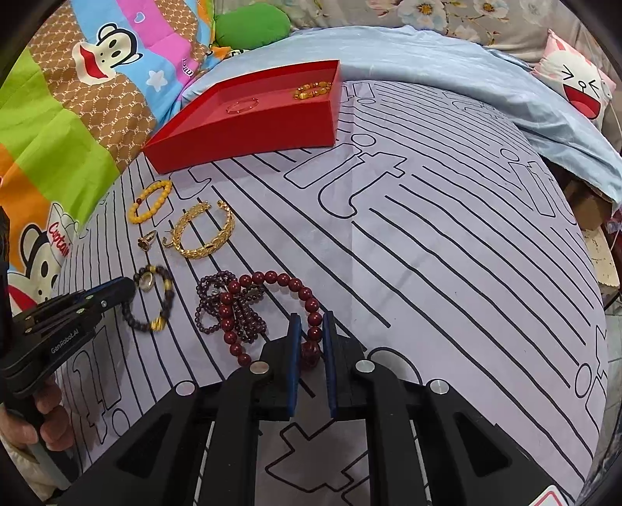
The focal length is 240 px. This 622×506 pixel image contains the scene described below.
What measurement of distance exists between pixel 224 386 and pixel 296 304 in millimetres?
80

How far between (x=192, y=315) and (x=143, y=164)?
1.052ft

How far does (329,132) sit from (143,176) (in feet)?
0.92

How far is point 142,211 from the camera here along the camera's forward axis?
0.23 meters

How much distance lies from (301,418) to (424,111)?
1.136 ft

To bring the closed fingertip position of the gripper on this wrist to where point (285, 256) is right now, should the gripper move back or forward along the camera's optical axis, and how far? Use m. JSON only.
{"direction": "forward", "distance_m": 0.032}

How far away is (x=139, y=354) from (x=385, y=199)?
222mm

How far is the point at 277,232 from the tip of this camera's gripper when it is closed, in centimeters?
7.7

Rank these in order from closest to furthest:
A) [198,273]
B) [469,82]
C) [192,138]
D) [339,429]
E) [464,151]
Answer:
[339,429] → [198,273] → [464,151] → [192,138] → [469,82]

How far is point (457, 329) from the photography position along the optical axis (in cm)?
11.5

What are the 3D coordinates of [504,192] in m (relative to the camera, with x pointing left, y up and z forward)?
(-0.171, 0.061, 0.156)

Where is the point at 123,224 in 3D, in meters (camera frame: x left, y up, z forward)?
(0.233, 0.046, 0.227)

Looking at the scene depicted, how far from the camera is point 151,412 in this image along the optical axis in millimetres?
51

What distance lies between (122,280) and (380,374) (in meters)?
0.20

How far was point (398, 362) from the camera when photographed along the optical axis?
113 millimetres

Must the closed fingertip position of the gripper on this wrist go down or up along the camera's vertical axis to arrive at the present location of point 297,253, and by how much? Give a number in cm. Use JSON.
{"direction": "up", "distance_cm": 4.2}

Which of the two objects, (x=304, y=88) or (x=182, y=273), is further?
(x=304, y=88)

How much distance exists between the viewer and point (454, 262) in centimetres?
13.5

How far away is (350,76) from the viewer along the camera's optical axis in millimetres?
336

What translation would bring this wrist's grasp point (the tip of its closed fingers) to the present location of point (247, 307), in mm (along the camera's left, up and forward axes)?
(40, 9, 10)

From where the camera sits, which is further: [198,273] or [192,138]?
[192,138]

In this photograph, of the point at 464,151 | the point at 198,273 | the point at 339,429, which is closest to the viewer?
the point at 339,429

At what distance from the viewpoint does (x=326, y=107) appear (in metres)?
0.18

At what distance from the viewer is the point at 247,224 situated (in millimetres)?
182

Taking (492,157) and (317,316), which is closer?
(317,316)

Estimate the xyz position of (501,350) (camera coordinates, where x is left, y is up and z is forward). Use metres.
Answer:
(-0.110, -0.052, 0.101)

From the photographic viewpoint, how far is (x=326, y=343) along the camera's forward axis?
0.10 meters
